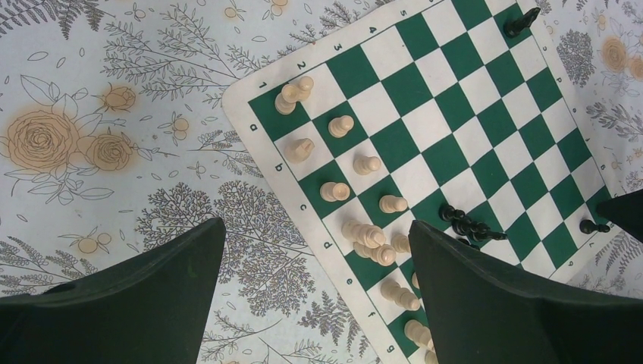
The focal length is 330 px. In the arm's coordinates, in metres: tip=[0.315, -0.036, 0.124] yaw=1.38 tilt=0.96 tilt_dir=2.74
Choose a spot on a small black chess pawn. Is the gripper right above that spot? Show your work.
Small black chess pawn: pixel (514, 26)
Where the gripper would land: (279, 217)
Error right in the image ≈ 0.229 m
Error up in the image ≈ 0.187 m
Image right, in the arm's axes = (cos(yaw), sin(yaw)) = (cos(1.38), sin(1.38)) = (0.190, 0.982)
Image up, in the arm's axes = (-sin(yaw), cos(yaw)) = (-0.982, 0.190)
Move = error right × image right + error up × image up = 0.229 × (0.190, 0.982) + 0.187 × (-0.982, 0.190) = (-0.140, 0.260) m
Goal = tip + move = (0.315, -0.036) + (-0.140, 0.260) = (0.175, 0.224) m
Distance to move = √((-0.140)² + 0.260²) = 0.295 m
Lined up (within 0.02 m)? 0.295 ≥ 0.02, so no
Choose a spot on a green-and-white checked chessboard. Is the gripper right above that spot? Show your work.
Green-and-white checked chessboard: pixel (450, 90)
Where the gripper would land: (279, 217)
Error right in the image ≈ 0.159 m
Error up in the image ≈ 0.118 m
Image right, in the arm's axes = (cos(yaw), sin(yaw)) = (cos(1.38), sin(1.38)) = (0.190, 0.982)
Image up, in the arm's axes = (-sin(yaw), cos(yaw)) = (-0.982, 0.190)
Move = error right × image right + error up × image up = 0.159 × (0.190, 0.982) + 0.118 × (-0.982, 0.190) = (-0.086, 0.179) m
Goal = tip + move = (0.315, -0.036) + (-0.086, 0.179) = (0.229, 0.143) m
Distance to move = √((-0.086)² + 0.179²) = 0.199 m
Lined up (within 0.02 m)? 0.199 ≥ 0.02, so no
